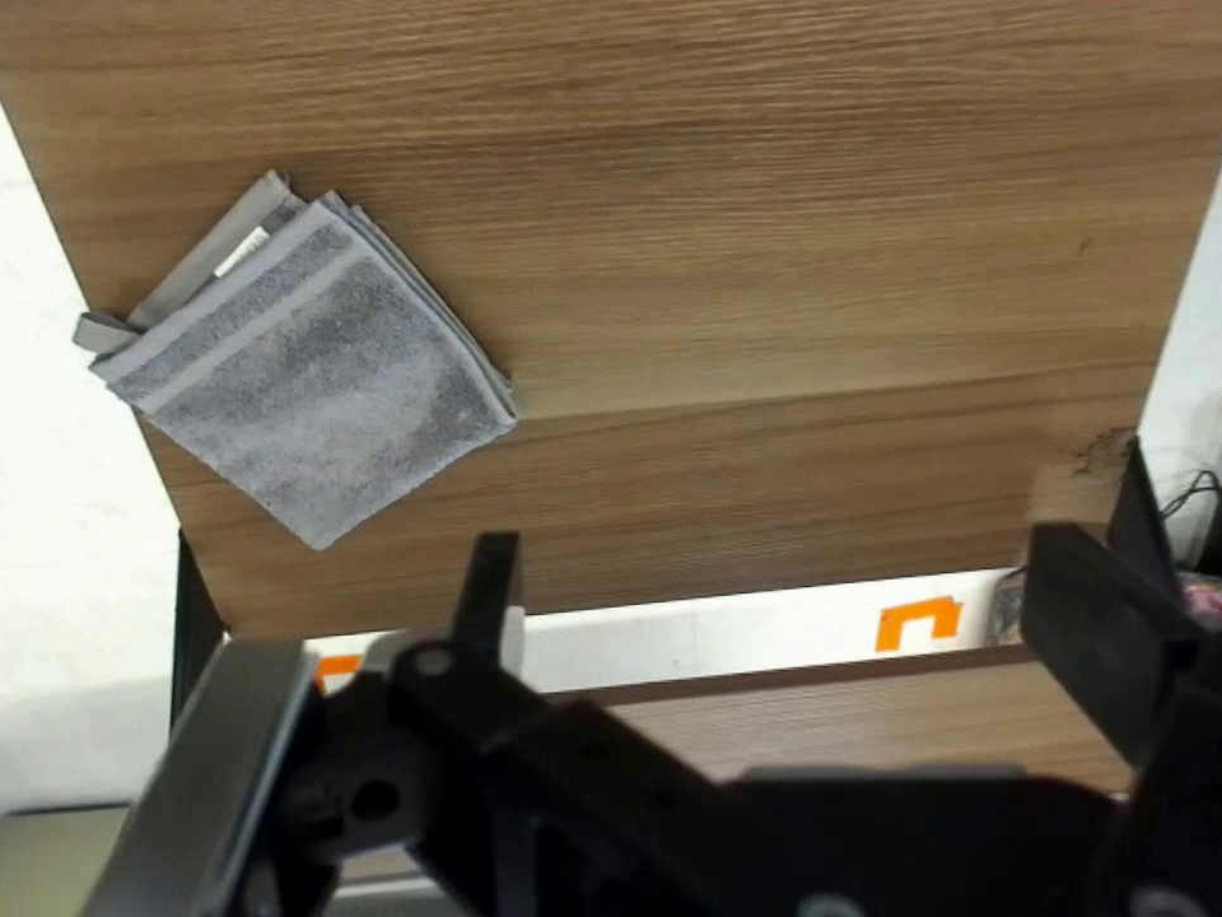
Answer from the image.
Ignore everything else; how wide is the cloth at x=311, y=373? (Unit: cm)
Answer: 17.0 centimetres
